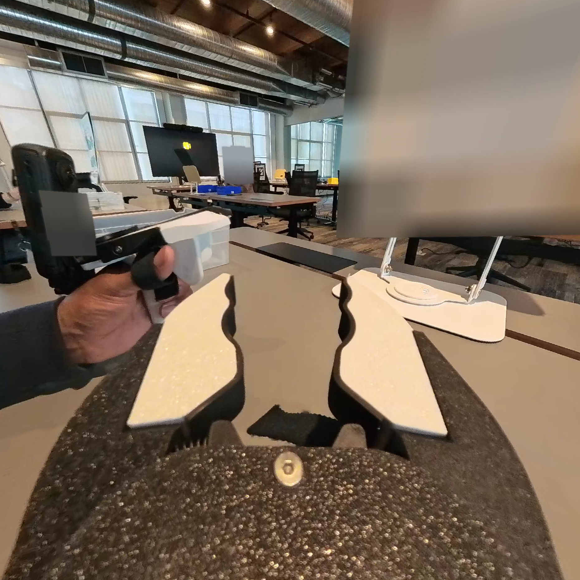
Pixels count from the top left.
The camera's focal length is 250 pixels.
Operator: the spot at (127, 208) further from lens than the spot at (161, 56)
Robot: no
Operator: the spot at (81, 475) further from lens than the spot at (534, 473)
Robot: no
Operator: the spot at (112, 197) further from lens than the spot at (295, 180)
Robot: no
